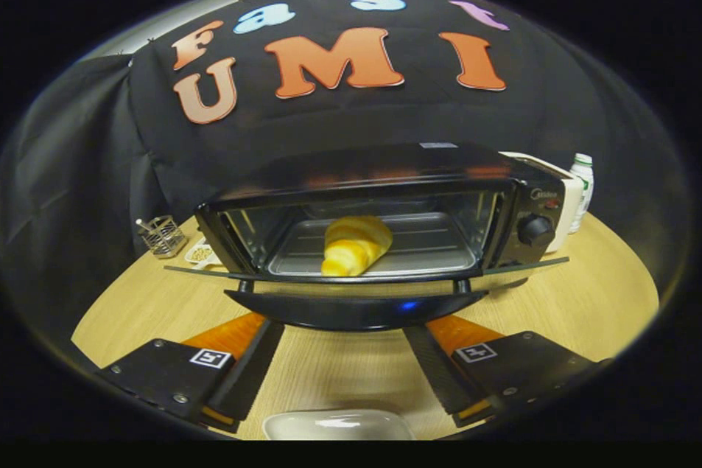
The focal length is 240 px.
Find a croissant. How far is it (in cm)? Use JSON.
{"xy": [357, 242], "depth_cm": 27.4}
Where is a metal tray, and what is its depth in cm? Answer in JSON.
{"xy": [429, 250], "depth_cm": 29.0}
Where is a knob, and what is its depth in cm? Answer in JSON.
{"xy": [534, 228], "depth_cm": 17.1}
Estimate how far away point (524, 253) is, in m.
0.196
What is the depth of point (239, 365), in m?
0.075
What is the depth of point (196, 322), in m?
0.316
